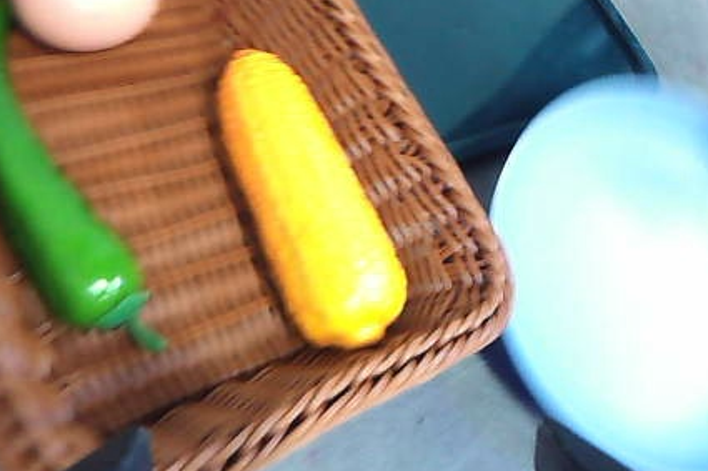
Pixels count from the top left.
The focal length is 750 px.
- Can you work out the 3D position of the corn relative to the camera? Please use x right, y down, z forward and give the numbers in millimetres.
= -15, -27, 295
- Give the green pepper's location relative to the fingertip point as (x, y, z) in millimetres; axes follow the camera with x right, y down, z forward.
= -106, -53, 138
